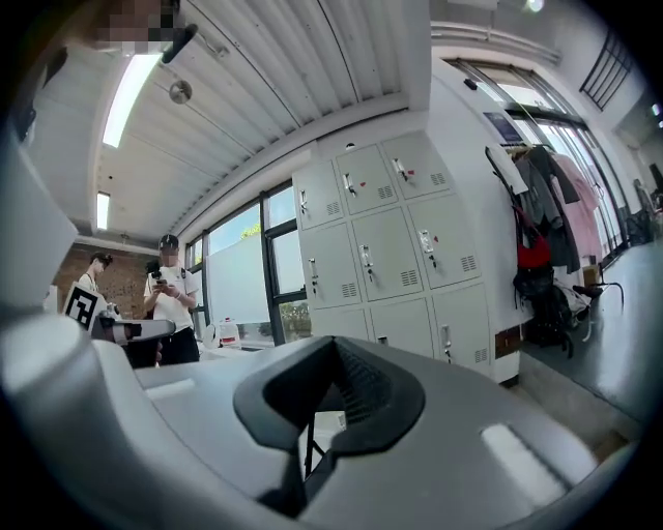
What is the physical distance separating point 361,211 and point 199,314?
3.598m

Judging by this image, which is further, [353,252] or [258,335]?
[258,335]

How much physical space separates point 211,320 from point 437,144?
13.096ft

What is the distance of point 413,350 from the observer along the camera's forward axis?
61.7 centimetres

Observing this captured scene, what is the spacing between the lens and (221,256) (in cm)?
234.3

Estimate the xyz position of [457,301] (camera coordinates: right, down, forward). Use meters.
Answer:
(0.548, 0.189, 0.584)

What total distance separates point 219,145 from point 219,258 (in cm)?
178.8

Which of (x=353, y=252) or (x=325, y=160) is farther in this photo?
(x=325, y=160)

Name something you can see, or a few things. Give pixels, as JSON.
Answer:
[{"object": "chair leg", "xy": [309, 448]}]

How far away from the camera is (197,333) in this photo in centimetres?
248.2

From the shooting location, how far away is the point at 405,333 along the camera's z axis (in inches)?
25.23

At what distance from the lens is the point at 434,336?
0.595 m

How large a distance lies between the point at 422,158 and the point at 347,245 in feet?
2.114

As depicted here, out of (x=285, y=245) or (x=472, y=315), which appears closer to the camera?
(x=472, y=315)

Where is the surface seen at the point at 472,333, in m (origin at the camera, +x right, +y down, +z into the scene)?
(0.627, 0.339, 0.534)

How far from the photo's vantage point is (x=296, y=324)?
5.616ft

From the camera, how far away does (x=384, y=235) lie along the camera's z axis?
73.2 cm

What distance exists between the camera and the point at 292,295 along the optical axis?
1729 millimetres
